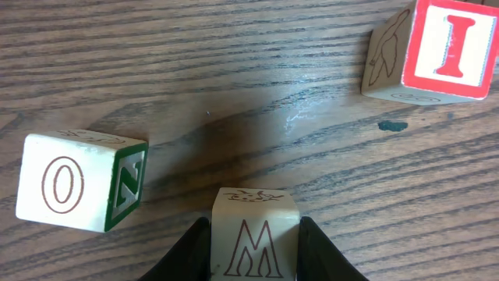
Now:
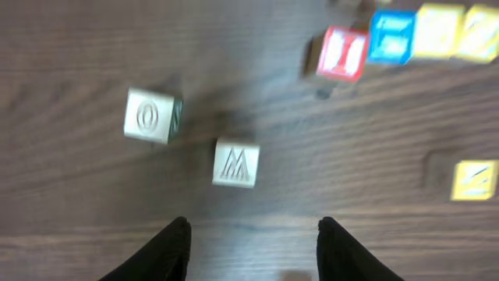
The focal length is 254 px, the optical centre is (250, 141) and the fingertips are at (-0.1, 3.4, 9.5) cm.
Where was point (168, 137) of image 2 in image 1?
[108, 220]
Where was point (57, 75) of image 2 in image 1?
out of view
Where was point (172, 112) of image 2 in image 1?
[114, 176]
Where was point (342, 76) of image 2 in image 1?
[457, 86]
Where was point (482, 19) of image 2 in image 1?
out of view
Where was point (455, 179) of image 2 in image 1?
out of view
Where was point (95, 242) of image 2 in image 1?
out of view
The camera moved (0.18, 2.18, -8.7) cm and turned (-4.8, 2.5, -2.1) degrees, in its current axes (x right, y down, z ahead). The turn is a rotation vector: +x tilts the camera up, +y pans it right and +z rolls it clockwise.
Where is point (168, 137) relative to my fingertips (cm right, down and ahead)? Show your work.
Match in image 1: (108, 220)
Lens distortion: small
Without the rotation = (108, 220) rotated by (4.8, -2.5, 2.1) degrees = (94, 193)
Disparity in x = 94 − 168 = -74 px
Pixels from centre = 94 − 250 = -156 px
Depth = (focal length × move right − pixels from centre × move ahead) ÷ disparity = (254 × 0.18 − (-156) × (-8.7)) ÷ (-74) = (45.72 − 1357.2) ÷ (-74) = -1311.48 ÷ (-74) = 17.7 cm
Right of the camera = (x − centre x) × depth ÷ focal length = (168 − 250) × 17.7 ÷ 254 = -5.7 cm
Down from the camera = (y − centre y) × depth ÷ focal length = (137 − 141) × 17.7 ÷ 254 = -0.3 cm
From the fingertips = (right, down, depth) − fingertips = (-5.7, -0.3, 17.7) − (-0.1, 3.4, 9.5) = (-5.6, -3.7, 8.2) cm
Between the fingers? no
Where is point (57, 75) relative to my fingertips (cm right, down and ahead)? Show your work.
Match in image 1: out of view, so can't triangulate
Depth by eye ≈ 19.1 cm
Right of the camera ≈ -14.7 cm
Down from the camera ≈ -5.0 cm
From the fingertips = (right, down, depth) − fingertips = (-14.7, -5.0, 19.1) − (-0.1, 3.4, 9.5) = (-14.6, -8.4, 9.6) cm
Between the fingers? no
